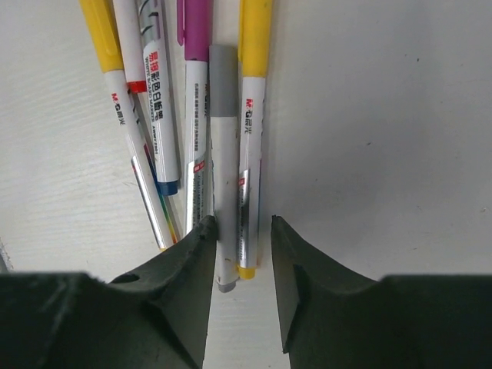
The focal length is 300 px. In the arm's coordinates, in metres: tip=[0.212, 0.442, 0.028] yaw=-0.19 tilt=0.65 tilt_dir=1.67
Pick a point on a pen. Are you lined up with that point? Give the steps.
Pen: at (255, 18)
Spot straight below the gripper: (244, 222)
Error right in the image: about 0.006 m
Error up in the image: about 0.091 m
Image right, in the arm's axes = (cos(yaw), sin(yaw)) = (cos(-0.19), sin(-0.19)) = (0.982, -0.189)
Image up, in the arm's axes = (-sin(yaw), cos(yaw)) = (0.189, 0.982)
Move = error right * image right + error up * image up = 0.006 * (0.982, -0.189) + 0.091 * (0.189, 0.982) = (0.023, 0.088) m
Goal = tip + move = (0.212, 0.442) + (0.023, 0.088) = (0.235, 0.530) m
Distance to move = sqrt(0.023^2 + 0.088^2) = 0.091 m
Lined up (within 0.02 m)? 0.091 >= 0.02, so no
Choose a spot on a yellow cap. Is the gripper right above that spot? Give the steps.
Yellow cap: at (110, 54)
Spot straight below the gripper: (244, 222)
Error right in the image: about -0.062 m
Error up in the image: about 0.080 m
Image right, in the arm's axes = (cos(yaw), sin(yaw)) = (cos(-0.19), sin(-0.19)) = (0.982, -0.189)
Image up, in the arm's axes = (-sin(yaw), cos(yaw)) = (0.189, 0.982)
Move = error right * image right + error up * image up = -0.062 * (0.982, -0.189) + 0.080 * (0.189, 0.982) = (-0.046, 0.090) m
Goal = tip + move = (0.212, 0.442) + (-0.046, 0.090) = (0.166, 0.532) m
Distance to move = sqrt((-0.046)^2 + 0.090^2) = 0.101 m
Lined up (within 0.02 m)? 0.101 >= 0.02, so no
